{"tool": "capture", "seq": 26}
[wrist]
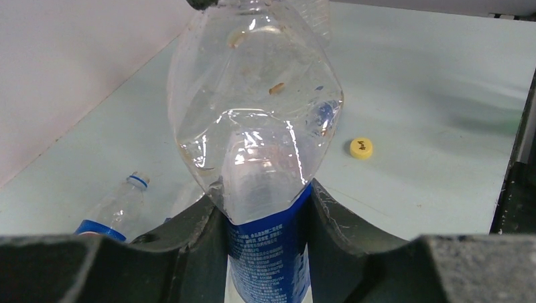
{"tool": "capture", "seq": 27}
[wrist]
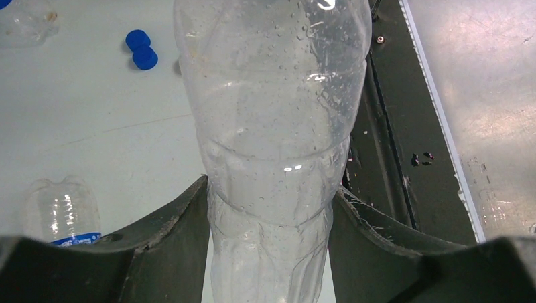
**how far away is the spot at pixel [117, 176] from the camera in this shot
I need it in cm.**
34.5

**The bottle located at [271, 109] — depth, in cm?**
8.0

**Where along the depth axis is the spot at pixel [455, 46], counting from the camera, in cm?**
36.2

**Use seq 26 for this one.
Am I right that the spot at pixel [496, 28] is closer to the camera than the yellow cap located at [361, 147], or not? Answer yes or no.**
no

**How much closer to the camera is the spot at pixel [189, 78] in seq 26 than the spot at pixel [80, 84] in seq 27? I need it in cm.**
29.9

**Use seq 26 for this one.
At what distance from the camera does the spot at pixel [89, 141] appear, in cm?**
55.2

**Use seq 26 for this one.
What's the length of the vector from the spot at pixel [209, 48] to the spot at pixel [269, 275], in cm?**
9.0

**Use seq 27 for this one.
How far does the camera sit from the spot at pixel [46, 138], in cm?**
36.7

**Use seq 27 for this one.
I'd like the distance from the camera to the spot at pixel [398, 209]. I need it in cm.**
30.7

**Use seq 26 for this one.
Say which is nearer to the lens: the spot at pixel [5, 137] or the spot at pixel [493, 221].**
spot at pixel [493, 221]

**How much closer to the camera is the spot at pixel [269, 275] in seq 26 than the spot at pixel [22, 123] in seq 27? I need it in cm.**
25.8

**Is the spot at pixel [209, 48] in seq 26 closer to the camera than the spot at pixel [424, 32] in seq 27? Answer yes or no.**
yes

